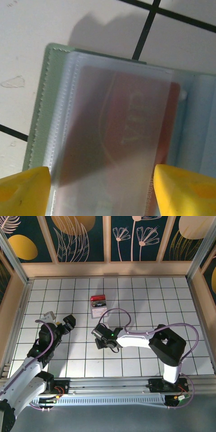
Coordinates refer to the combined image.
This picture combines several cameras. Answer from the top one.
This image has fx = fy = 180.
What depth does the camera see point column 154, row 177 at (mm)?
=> It's 94 mm away.
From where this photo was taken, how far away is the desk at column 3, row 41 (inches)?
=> It's about 4.2 in away.
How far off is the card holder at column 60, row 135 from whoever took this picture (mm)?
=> Looks like 100 mm.
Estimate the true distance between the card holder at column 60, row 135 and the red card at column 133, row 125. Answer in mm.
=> approx 42 mm
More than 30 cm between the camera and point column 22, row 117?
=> no
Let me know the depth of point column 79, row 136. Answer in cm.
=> Close to 9.6 cm.
